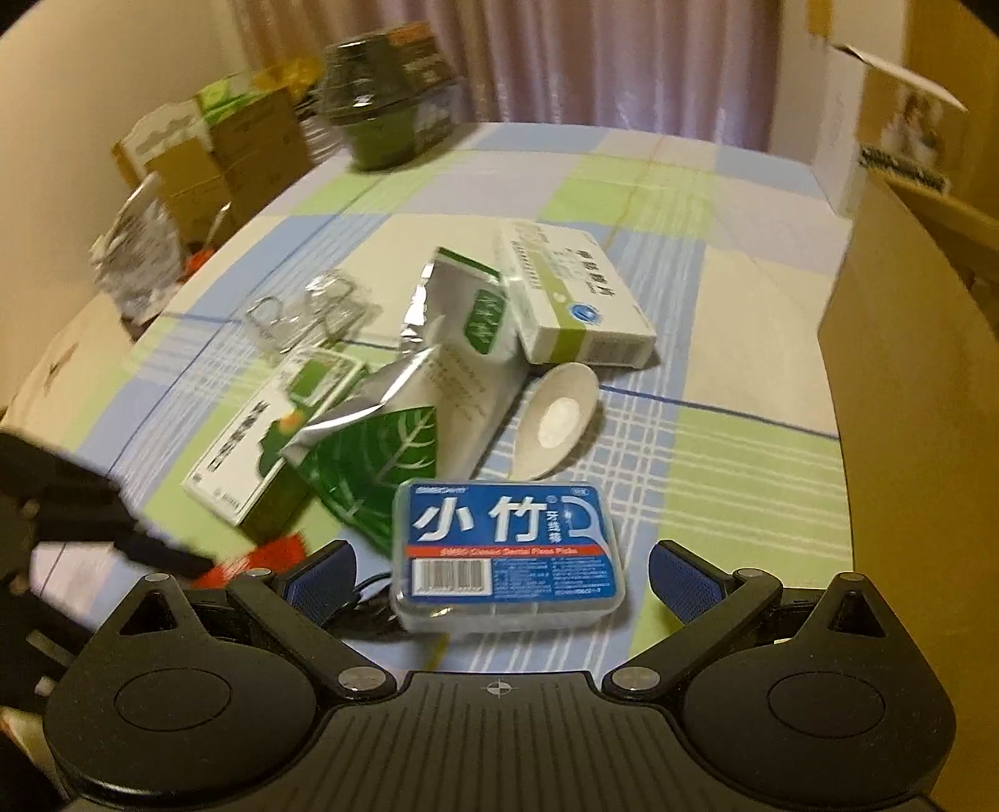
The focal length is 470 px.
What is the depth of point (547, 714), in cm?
4.9
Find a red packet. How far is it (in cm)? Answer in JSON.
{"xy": [282, 553], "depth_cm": 19.8}
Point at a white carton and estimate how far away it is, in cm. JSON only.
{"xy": [574, 308], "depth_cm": 23.8}
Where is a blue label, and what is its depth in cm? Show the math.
Pixel: (484, 542)
Edge pixels: (406, 543), (609, 543)
Apparent span = 609 − 406 = 203 px
Real span ≈ 7.5 cm
Distance from the camera = focal length × real span ÷ apparent span = 470 × 7.5 ÷ 203 = 17.4 cm
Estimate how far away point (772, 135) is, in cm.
94.6
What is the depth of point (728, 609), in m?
0.072
